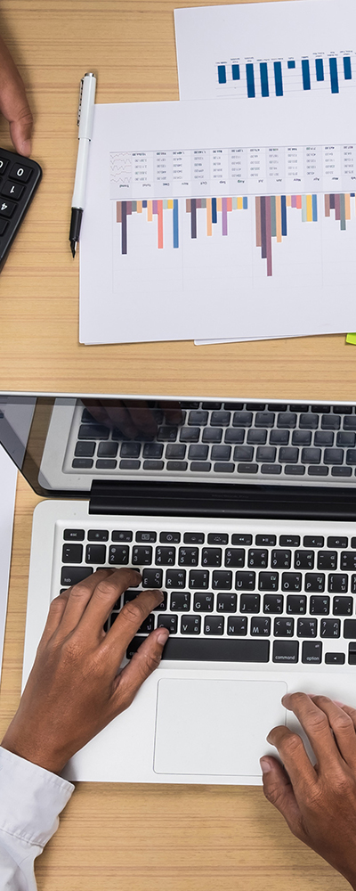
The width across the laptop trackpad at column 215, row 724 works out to 10 cm.
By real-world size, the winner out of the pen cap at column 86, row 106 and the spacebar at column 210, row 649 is the spacebar.
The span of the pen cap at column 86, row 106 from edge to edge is 1 cm.
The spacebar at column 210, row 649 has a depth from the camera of 70 cm.
